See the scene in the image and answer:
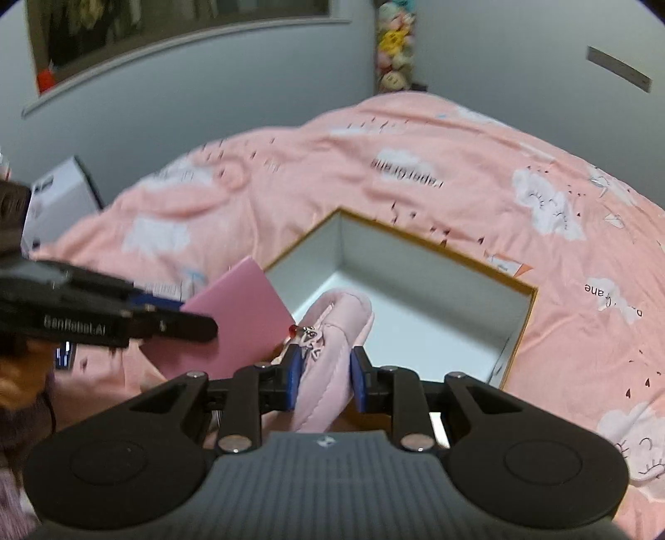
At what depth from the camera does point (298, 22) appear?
1306 mm

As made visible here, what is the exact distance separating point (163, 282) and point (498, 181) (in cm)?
71.5

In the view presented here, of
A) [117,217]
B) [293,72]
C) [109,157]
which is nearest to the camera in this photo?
[117,217]

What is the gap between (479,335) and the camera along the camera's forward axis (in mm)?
392

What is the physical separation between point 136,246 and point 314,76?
169.3cm

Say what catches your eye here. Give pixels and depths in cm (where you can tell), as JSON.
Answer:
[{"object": "box", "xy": [520, 328]}, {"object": "soft pink zip pouch", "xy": [333, 341], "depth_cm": 14.9}, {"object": "white carton", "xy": [58, 200]}]

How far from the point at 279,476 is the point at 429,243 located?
0.366 m

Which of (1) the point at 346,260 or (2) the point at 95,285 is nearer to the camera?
(2) the point at 95,285

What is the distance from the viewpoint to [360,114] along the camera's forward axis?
1.013 metres

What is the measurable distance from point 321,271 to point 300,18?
1.695 m

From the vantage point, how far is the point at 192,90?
1180mm

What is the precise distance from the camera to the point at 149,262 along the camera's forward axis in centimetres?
40.0

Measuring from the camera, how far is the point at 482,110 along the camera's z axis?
1644 millimetres

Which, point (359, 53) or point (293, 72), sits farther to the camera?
point (359, 53)

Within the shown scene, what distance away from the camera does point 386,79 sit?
1848 mm

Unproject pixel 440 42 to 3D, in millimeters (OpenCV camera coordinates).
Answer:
(751, -1574, 1522)

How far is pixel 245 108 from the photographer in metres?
1.440

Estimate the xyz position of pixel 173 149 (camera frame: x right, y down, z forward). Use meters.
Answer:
(-0.750, -0.633, 1.288)
